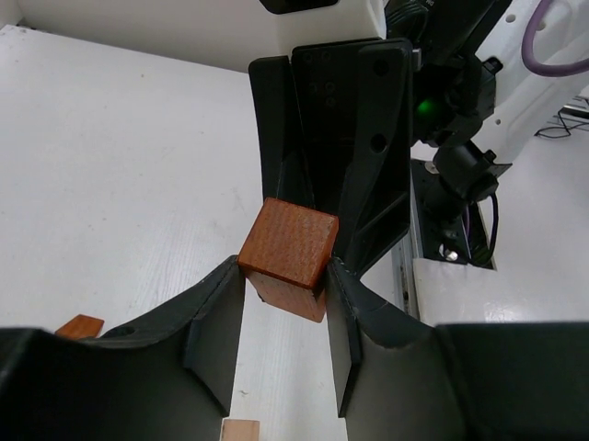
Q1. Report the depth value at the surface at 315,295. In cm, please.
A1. 13.4 cm

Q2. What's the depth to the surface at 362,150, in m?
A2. 0.170 m

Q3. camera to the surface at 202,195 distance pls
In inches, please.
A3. 20.3 in

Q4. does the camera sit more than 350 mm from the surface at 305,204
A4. no

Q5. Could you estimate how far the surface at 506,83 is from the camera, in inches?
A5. 11.8 in

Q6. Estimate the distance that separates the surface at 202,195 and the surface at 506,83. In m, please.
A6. 0.387 m

